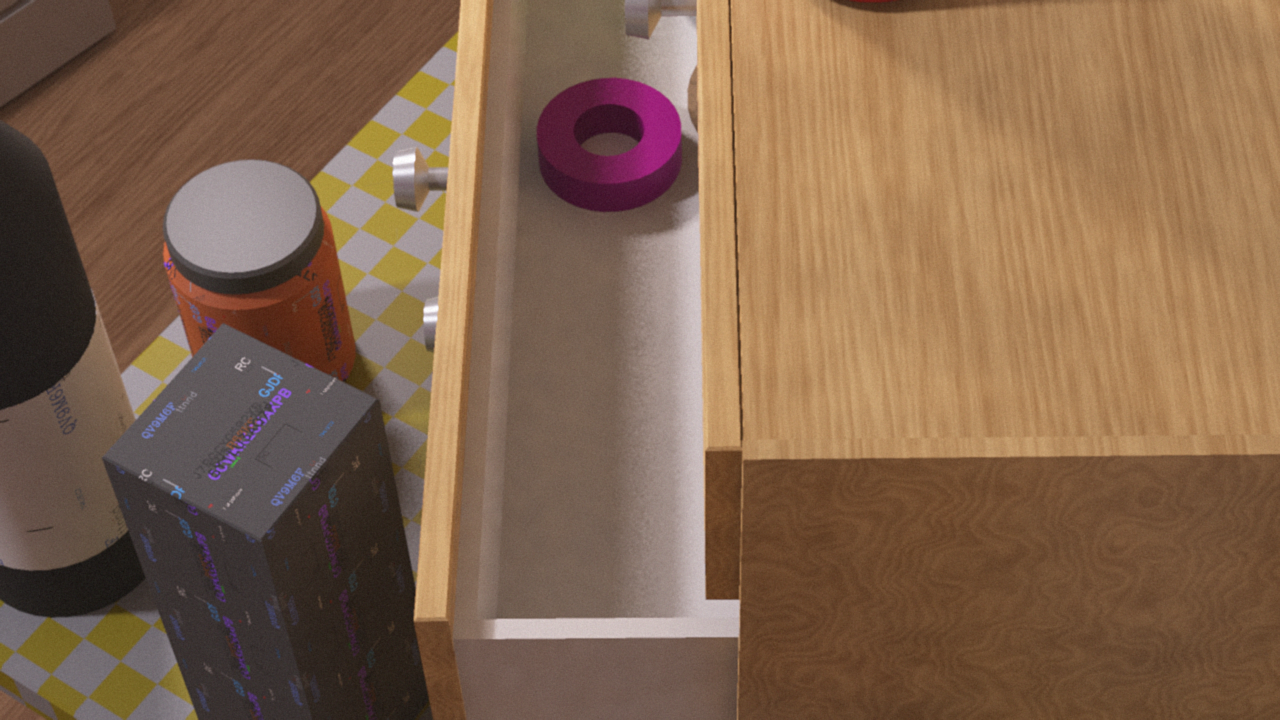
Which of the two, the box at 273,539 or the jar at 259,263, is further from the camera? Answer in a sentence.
The more distant is the jar.

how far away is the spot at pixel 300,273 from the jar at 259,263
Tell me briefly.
Roughly 2.3 centimetres.

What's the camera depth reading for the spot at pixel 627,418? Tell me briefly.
About 94.2 centimetres.

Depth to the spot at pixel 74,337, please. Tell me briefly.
About 90.2 centimetres from the camera.

